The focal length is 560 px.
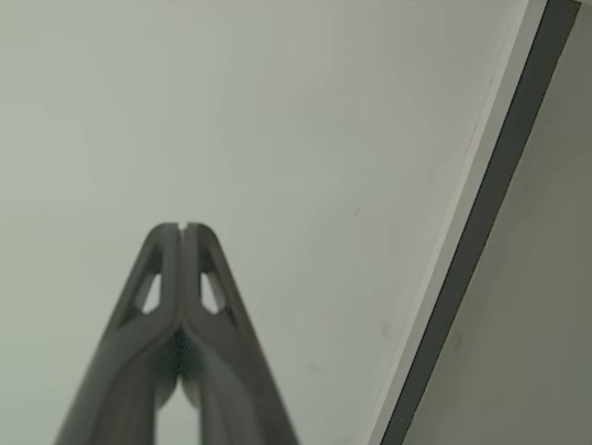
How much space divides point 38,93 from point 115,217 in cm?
18.3

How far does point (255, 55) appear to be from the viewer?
2.069 ft

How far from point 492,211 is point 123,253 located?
1.649ft

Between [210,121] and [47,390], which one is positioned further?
[47,390]

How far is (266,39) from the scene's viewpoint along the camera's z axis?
624 millimetres

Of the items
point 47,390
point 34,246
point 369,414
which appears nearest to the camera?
point 34,246

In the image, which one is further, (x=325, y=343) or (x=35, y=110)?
(x=325, y=343)

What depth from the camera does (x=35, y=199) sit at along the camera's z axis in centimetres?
65.2

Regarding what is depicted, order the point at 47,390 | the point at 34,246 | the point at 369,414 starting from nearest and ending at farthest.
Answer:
the point at 34,246
the point at 47,390
the point at 369,414

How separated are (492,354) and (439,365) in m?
0.131

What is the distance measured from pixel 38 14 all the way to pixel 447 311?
69.8 centimetres

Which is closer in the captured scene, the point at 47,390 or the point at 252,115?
the point at 252,115

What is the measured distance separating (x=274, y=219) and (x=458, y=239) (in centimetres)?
25.9

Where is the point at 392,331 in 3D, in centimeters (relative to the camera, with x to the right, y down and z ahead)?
(14.3, 16.6, 90.2)

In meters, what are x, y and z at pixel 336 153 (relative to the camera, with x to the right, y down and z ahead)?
(0.049, -0.088, 0.721)

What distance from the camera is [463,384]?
881mm

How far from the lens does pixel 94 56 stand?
58.4cm

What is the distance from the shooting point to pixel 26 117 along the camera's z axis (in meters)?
0.598

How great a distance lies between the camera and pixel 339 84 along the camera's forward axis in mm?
674

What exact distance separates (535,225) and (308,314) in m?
0.320

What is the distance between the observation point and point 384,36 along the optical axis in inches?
25.93

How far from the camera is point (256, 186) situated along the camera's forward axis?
0.717 metres

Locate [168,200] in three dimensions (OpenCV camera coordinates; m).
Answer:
(-0.162, -0.028, 0.698)
